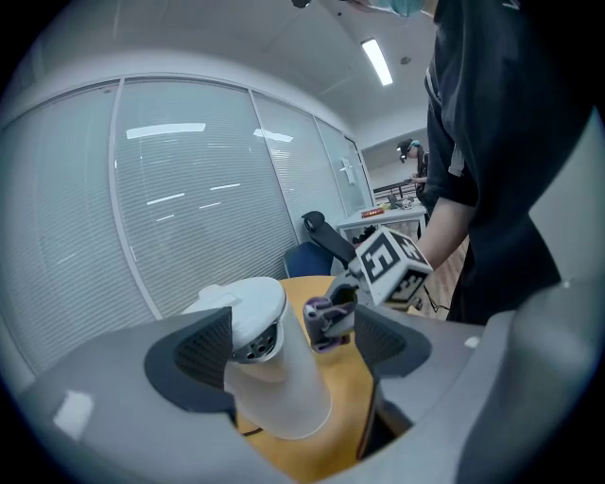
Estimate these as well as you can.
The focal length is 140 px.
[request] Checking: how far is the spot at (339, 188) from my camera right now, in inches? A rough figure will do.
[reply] 80
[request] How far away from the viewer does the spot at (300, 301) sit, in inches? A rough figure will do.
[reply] 21
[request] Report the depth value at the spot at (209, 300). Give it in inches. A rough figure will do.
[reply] 6
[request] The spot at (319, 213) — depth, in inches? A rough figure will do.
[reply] 54
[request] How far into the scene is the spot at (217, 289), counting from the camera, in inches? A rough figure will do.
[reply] 7
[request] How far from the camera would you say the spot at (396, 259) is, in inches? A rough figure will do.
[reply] 5
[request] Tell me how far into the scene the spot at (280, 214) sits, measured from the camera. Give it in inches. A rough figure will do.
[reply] 45
